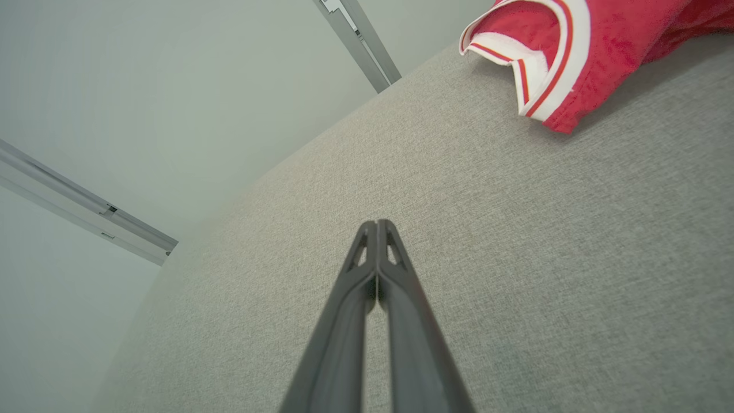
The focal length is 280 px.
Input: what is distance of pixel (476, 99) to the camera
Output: 272 millimeters
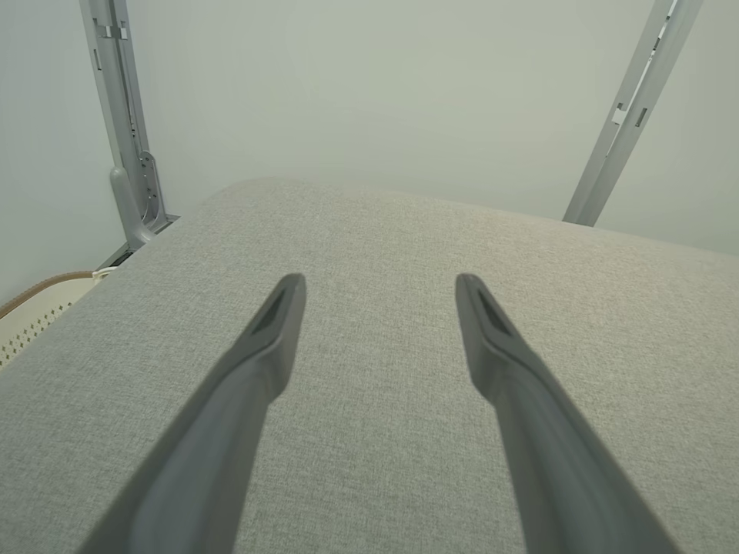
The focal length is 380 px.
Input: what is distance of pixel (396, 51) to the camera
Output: 679 millimeters
